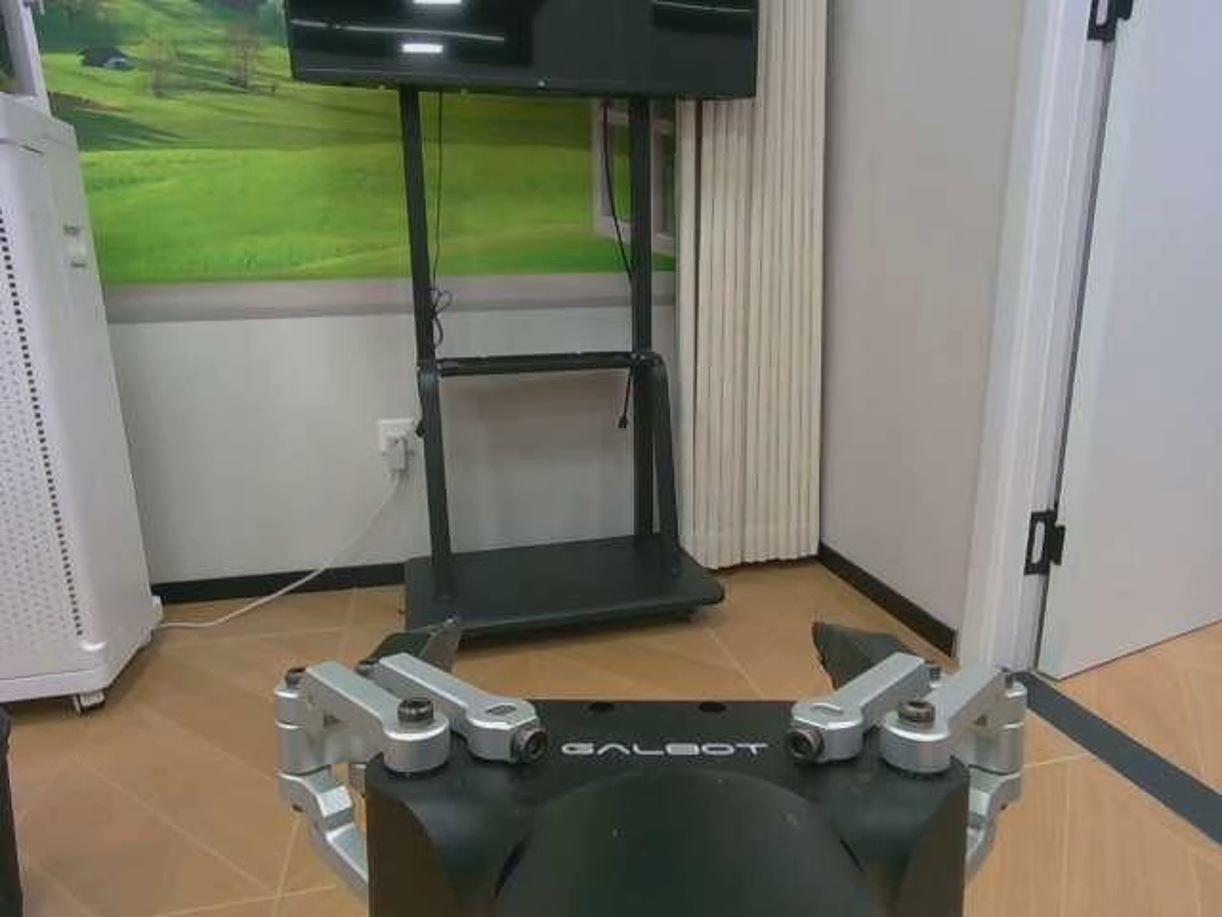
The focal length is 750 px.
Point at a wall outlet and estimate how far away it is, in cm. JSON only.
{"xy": [396, 430], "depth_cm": 185.5}
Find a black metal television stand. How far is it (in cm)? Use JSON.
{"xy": [537, 587], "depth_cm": 171.0}
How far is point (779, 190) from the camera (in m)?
1.776
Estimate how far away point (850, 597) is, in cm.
183.4
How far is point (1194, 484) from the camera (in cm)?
144.6
